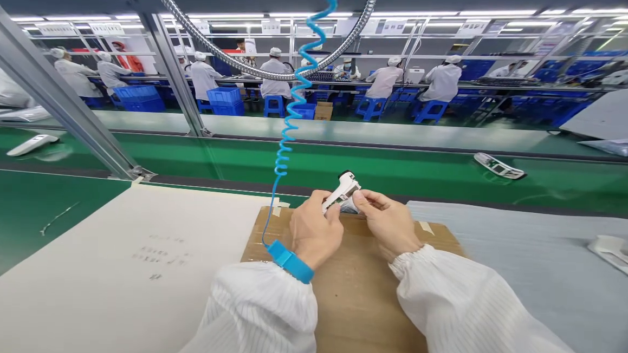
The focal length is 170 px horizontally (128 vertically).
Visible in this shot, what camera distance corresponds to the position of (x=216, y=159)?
2.599ft

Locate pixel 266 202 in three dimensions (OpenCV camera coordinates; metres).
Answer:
(-0.110, 0.078, 0.373)

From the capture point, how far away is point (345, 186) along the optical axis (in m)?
0.296

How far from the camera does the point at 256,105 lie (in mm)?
4711

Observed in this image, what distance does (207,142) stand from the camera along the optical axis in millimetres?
696

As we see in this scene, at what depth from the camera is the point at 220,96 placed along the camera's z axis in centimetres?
270.9

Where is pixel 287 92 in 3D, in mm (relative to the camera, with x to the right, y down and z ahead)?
(-509, -2067, 2998)

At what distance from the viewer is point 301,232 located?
236 mm

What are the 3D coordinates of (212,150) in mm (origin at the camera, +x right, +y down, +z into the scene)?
(-496, -166, 747)

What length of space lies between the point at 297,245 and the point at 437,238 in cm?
27.8

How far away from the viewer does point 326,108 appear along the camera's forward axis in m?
2.761

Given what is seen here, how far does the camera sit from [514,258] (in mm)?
354

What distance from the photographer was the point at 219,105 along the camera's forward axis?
287.2 centimetres
